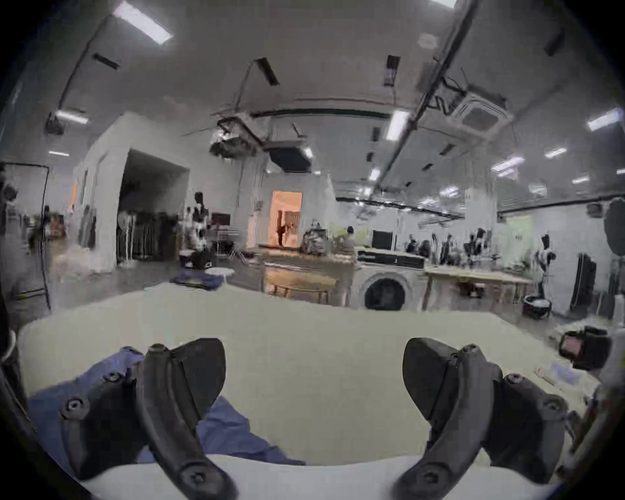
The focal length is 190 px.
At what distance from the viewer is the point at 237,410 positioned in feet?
0.85

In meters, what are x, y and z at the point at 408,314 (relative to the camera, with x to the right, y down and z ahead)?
(0.506, 0.339, 0.869)

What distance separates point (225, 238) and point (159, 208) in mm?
2293

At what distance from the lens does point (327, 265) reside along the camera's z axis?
1.59 m

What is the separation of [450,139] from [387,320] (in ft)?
25.76

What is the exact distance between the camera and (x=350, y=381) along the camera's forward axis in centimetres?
39.6

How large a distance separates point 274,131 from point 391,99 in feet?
13.54

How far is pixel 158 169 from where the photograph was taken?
3.57 metres

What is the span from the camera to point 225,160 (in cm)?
543.6

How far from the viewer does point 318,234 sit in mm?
1699

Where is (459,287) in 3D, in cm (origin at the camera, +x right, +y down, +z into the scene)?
(330.4, 84.5, 333.6)

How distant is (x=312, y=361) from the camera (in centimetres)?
47.3

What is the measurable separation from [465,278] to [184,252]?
4288 millimetres

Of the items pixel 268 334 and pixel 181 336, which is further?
pixel 268 334

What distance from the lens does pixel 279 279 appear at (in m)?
1.85

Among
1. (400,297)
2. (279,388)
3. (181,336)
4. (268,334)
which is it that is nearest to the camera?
(279,388)

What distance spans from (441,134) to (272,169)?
6.50 metres

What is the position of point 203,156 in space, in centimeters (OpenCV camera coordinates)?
(-306.9, -266.0, 432.5)

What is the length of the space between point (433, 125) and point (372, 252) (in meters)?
6.45

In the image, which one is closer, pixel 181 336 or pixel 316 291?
pixel 181 336

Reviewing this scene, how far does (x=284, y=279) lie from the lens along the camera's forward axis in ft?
6.12

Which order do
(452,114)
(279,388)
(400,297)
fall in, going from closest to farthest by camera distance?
1. (279,388)
2. (400,297)
3. (452,114)

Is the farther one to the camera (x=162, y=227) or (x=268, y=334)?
(x=162, y=227)
